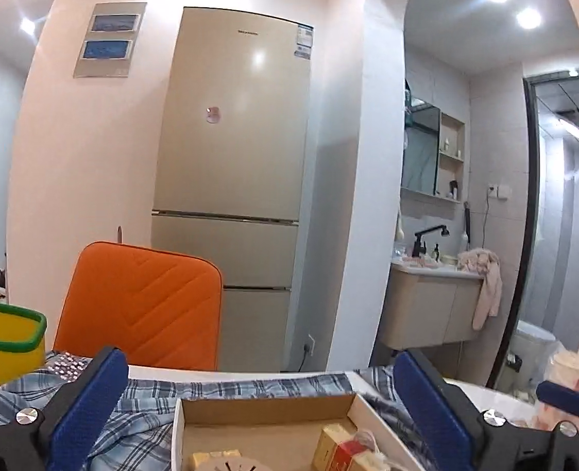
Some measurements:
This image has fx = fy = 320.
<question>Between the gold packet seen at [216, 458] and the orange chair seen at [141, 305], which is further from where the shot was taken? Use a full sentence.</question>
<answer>Comparing the gold packet seen at [216, 458] and the orange chair seen at [141, 305], the more distant object is the orange chair.</answer>
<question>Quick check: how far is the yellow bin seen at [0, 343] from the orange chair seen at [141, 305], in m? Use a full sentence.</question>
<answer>The segment joining the yellow bin seen at [0, 343] and the orange chair seen at [141, 305] has a length of 0.294 meters.</answer>
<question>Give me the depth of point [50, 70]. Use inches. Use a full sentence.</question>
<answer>Point [50, 70] sits 46.5 inches from the camera.</answer>
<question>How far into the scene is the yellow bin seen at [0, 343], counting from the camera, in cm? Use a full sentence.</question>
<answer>Looking through the camera, the yellow bin seen at [0, 343] is about 24.9 centimeters away.</answer>
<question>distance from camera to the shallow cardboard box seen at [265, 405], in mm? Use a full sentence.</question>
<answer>The depth of the shallow cardboard box seen at [265, 405] is 355 millimeters.</answer>
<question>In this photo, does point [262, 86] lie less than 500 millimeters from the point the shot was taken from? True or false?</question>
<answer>false</answer>
